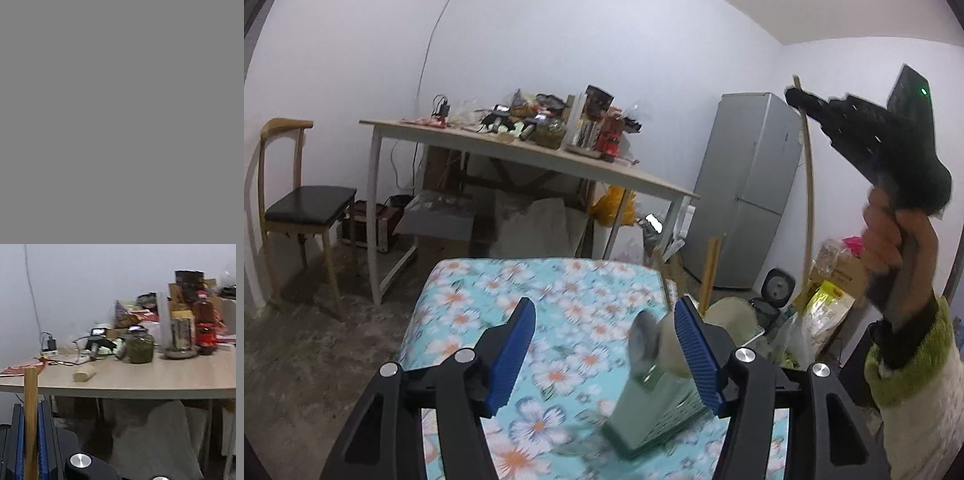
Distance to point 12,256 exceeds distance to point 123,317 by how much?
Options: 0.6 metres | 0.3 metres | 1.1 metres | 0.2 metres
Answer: 0.3 metres
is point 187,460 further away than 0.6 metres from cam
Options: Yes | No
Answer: Yes
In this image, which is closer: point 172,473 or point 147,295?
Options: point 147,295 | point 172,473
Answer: point 172,473
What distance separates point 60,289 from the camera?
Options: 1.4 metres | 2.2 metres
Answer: 2.2 metres
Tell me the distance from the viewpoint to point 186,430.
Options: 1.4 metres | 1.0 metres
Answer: 1.4 metres
